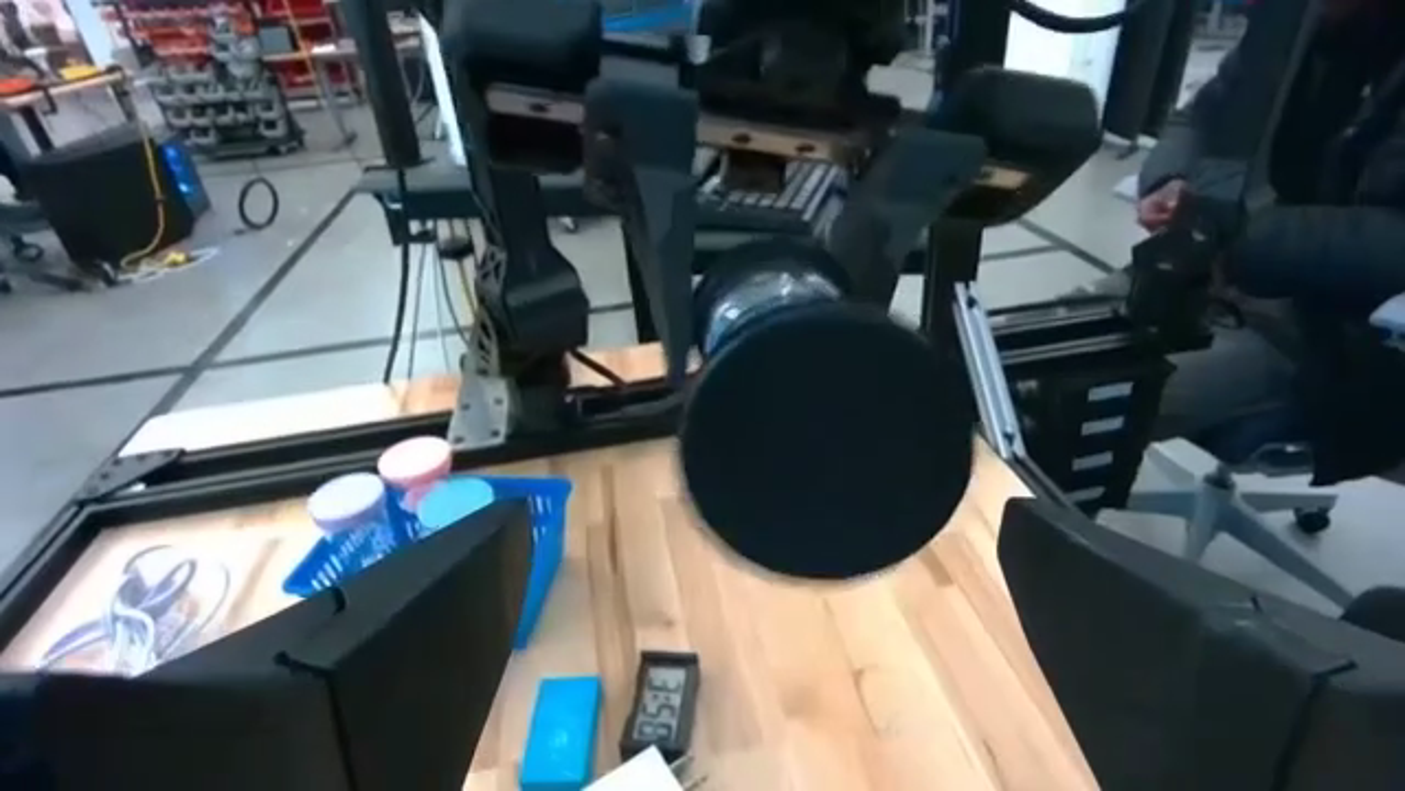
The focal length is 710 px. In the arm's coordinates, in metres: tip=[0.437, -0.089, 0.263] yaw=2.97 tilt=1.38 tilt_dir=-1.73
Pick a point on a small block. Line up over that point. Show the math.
Small block: at (558, 756)
Going straight down, the gripper lands at: (774, 526)
Offset right in the picture ~ -0.108 m
Offset up in the picture ~ 0.132 m, ignoring height (the point only appears below the landing spot because of the viewpoint)
Picture right, in the arm's axes = (cos(yaw), sin(yaw)) = (cos(2.97), sin(2.97)) = (-0.985, 0.171)
Picture up, in the arm's axes = (-sin(yaw), cos(yaw)) = (-0.171, -0.985)
Move = offset right * picture right + offset up * picture up = -0.108 * (-0.985, 0.171) + 0.132 * (-0.171, -0.985) = (0.084, -0.148) m
Target = tip + move = (0.437, -0.089) + (0.084, -0.148) = (0.521, -0.237) m
Distance to move = sqrt(0.084**2 + (-0.148)**2) = 0.170 m
Already lined up (within 0.02 m)? 0.170 >= 0.02, so no
